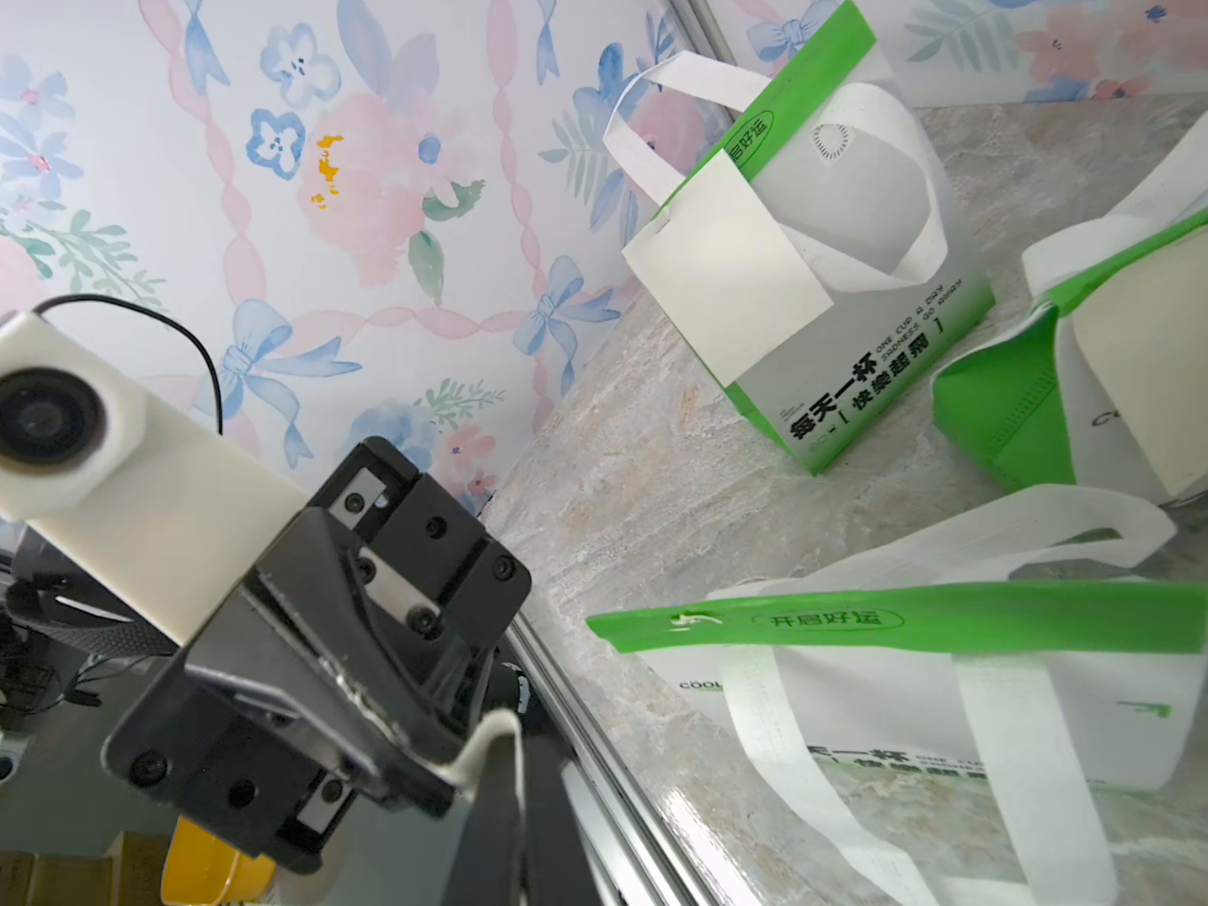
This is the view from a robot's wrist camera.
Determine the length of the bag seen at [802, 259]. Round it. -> 31 cm.
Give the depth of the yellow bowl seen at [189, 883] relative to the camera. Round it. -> 81 cm.
